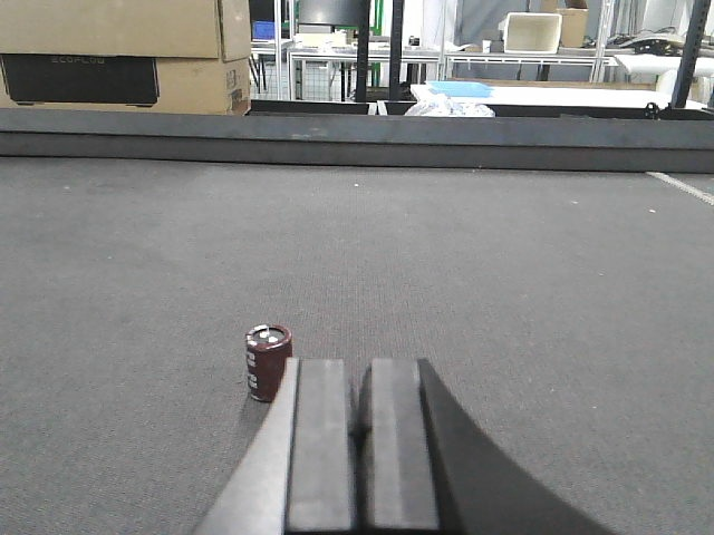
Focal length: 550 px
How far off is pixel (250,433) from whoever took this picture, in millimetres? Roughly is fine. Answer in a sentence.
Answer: The depth is 348 mm.
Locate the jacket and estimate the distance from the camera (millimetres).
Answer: This photo doesn't show any jacket.
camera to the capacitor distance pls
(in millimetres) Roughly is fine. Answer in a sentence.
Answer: I'd say 361 mm.
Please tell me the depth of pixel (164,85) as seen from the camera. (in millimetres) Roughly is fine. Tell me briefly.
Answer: Estimated at 898 mm.
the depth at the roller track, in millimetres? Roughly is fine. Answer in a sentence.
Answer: I'd need a view that shows the roller track, and this one doesn't.
